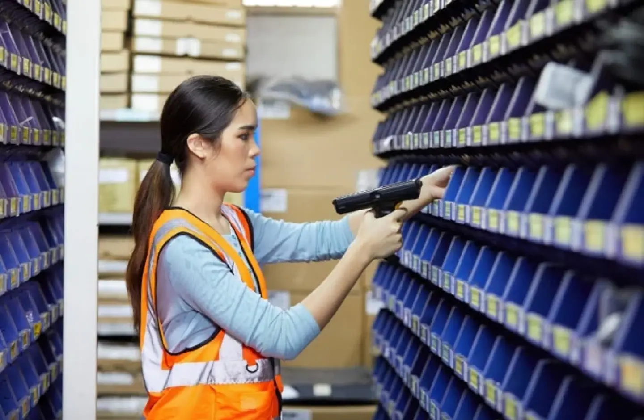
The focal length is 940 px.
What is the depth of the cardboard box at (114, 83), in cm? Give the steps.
Edge pixels: (99, 82), (128, 82)
Actual span: about 15.5 cm
Span in pixels = 128 - 99 = 29 px
Distance from the camera = focal length * actual span / span in pixels = 940 * 15.5 / 29 = 502.4 cm
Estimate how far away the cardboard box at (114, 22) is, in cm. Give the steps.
Edge pixels: (101, 21), (128, 21)
Actual span: about 14.6 cm
Span in pixels = 128 - 101 = 27 px
Distance from the camera = focal length * actual span / span in pixels = 940 * 14.6 / 27 = 508.3 cm
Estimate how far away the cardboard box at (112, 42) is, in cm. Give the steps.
Edge pixels: (101, 41), (124, 41)
Actual span: about 12.6 cm
Span in pixels = 124 - 101 = 23 px
Distance from the camera = focal length * actual span / span in pixels = 940 * 12.6 / 23 = 515.0 cm
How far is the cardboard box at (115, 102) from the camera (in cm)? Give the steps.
Edge pixels: (99, 102), (128, 101)
Actual span: about 15.7 cm
Span in pixels = sqrt((128 - 99)^2 + (102 - 101)^2) = 29 px
Distance from the camera = focal length * actual span / span in pixels = 940 * 15.7 / 29 = 508.9 cm
